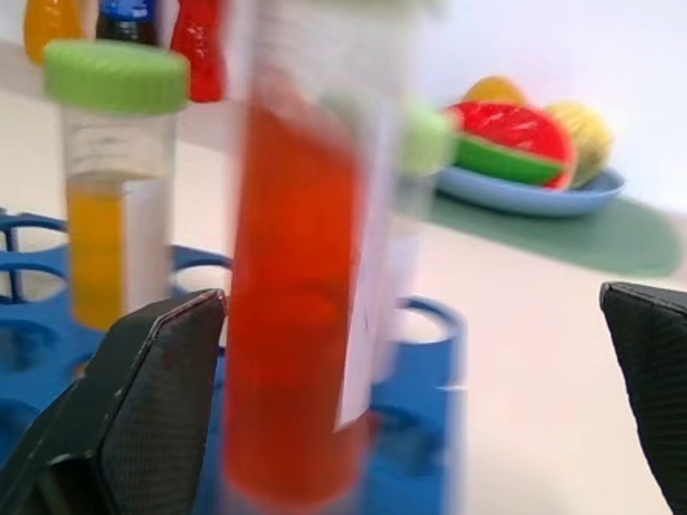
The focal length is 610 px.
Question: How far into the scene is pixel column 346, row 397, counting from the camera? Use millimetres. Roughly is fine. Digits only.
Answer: 104

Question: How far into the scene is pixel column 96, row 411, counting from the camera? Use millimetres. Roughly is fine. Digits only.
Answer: 65

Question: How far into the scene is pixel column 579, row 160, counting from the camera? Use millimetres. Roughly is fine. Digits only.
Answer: 508

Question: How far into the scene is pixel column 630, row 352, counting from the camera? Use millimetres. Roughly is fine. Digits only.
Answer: 95

